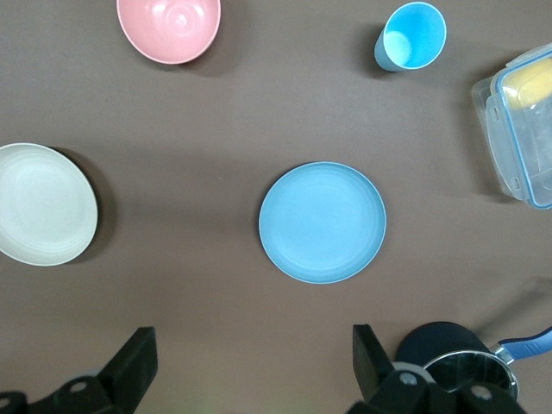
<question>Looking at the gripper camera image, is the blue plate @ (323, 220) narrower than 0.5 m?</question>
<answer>yes</answer>
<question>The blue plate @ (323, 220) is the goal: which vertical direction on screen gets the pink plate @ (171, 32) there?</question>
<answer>down</answer>
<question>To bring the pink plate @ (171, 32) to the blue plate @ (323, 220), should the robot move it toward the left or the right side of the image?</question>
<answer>right</answer>
